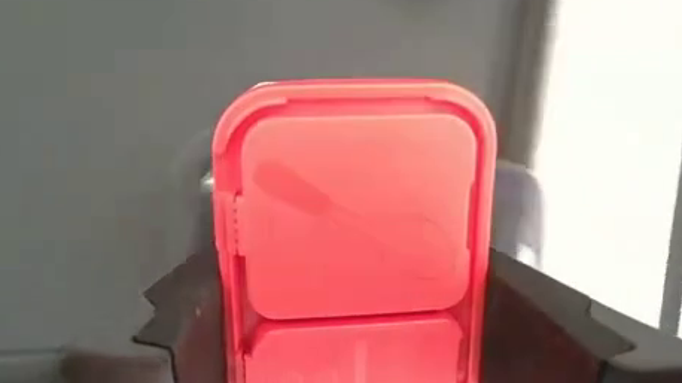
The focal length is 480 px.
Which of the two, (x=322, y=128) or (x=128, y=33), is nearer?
(x=322, y=128)

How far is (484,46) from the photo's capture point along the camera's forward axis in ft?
1.166

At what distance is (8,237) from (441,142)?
0.926ft

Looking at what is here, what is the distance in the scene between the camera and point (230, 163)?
0.077m

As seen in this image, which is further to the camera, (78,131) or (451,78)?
(451,78)

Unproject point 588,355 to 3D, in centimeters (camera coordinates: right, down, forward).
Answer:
(3.2, 2.1, 6.6)

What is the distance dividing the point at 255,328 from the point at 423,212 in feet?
0.113

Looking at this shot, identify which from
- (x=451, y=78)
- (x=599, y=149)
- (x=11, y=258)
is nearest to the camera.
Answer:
(x=11, y=258)

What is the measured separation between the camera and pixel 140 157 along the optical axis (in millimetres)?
288

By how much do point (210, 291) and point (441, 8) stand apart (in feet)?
1.055

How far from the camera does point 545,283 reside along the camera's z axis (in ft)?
0.288

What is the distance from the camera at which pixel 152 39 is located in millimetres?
291

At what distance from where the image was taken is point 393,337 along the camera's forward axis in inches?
3.34

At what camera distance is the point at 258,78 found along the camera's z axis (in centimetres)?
30.9

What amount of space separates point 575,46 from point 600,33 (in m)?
0.029

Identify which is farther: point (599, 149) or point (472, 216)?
point (599, 149)

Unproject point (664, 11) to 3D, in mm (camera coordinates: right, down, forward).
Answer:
(263, -147, 403)

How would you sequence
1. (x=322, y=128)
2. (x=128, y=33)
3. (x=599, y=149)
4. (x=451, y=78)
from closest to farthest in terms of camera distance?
1. (x=322, y=128)
2. (x=128, y=33)
3. (x=451, y=78)
4. (x=599, y=149)

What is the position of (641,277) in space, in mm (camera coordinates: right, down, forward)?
(231, 66, 389)

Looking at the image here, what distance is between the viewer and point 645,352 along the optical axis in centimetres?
6.5

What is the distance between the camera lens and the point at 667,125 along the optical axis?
1.318 feet

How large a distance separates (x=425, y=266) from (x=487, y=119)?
0.086 feet

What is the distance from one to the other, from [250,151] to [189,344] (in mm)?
30
